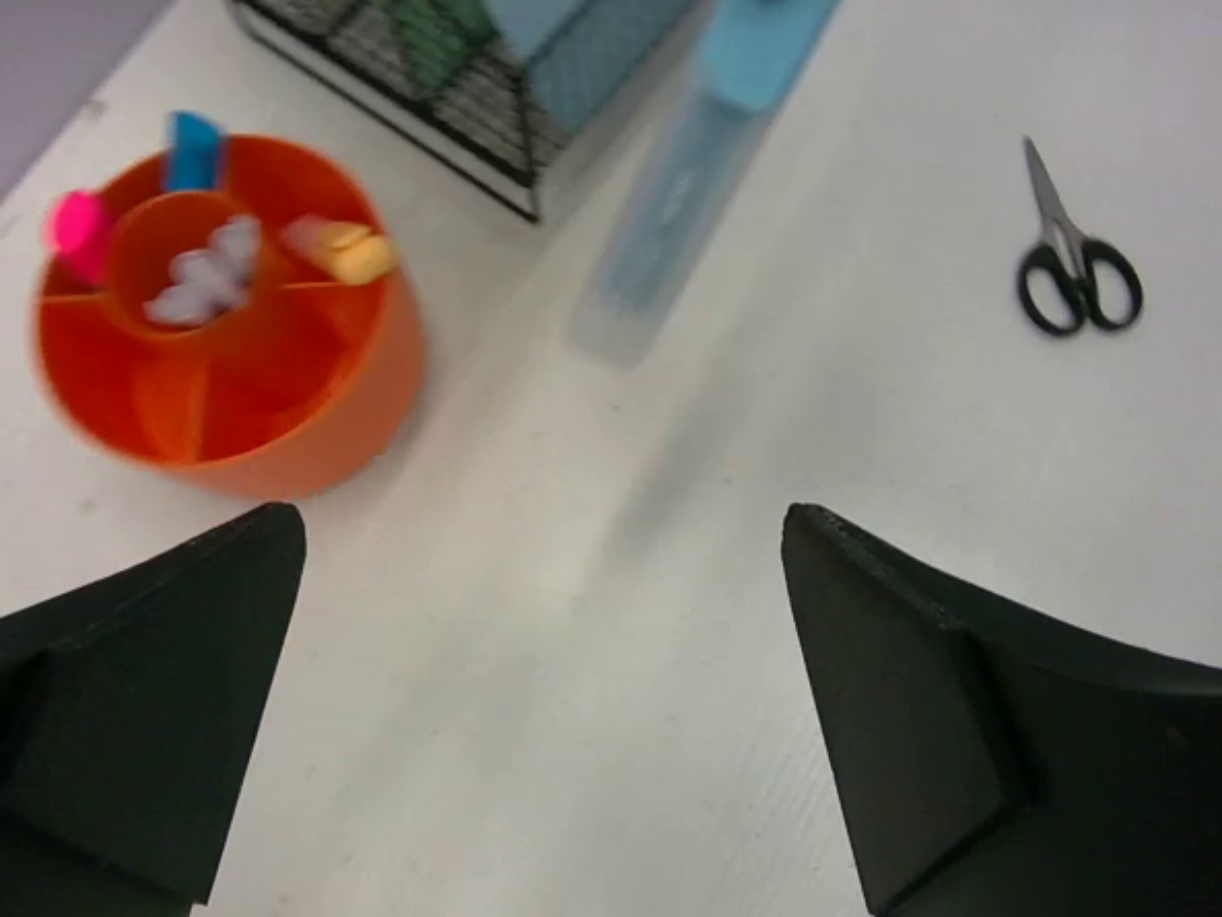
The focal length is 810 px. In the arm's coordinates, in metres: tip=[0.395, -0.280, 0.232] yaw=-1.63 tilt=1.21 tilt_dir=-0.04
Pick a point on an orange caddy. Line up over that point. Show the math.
Orange caddy: pixel (225, 351)
Spot straight below the gripper: (589, 629)
Offset right in the image: about -0.136 m
Offset up in the image: about 0.096 m
Image right, in the arm's axes = (cos(yaw), sin(yaw)) = (cos(-1.63), sin(-1.63)) = (-0.059, -0.998)
Image up, in the arm's axes = (-sin(yaw), cos(yaw)) = (0.998, -0.059)
Move = offset right * image right + offset up * image up = -0.136 * (-0.059, -0.998) + 0.096 * (0.998, -0.059) = (0.104, 0.130) m
Target = tip + move = (0.395, -0.280) + (0.104, 0.130) = (0.499, -0.150) m
Distance to move = sqrt(0.104^2 + 0.130^2) = 0.166 m
Lined up already (within 0.02 m)? 0.166 >= 0.02, so no
